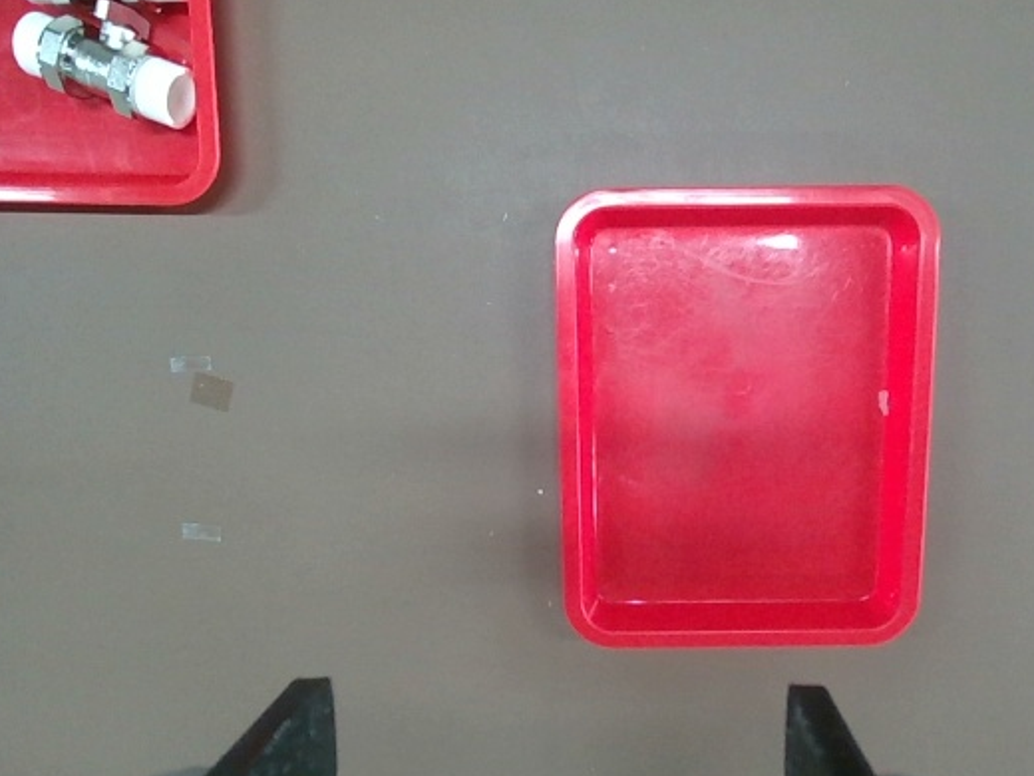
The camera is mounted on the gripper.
> Grasp planning: width of the empty red tray at (744, 617)?
(A) 10in
(B) 5in
(A)
> camera to the empty red tray at (744, 617) distance pls
(A) 14in
(B) 23in
(C) 8in
(D) 38in
(B)
